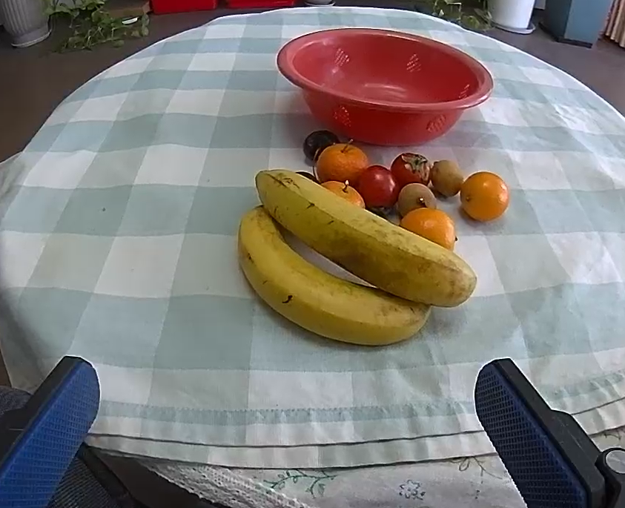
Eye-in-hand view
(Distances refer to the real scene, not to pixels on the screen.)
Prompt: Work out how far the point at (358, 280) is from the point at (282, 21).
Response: 505 millimetres

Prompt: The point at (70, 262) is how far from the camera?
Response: 299 millimetres

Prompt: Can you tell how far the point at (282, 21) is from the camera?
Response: 630 millimetres

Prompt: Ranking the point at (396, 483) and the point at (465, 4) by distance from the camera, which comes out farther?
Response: the point at (465, 4)

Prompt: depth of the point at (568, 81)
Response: 527 millimetres

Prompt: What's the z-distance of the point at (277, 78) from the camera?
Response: 492 millimetres

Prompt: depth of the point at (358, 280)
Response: 291 millimetres

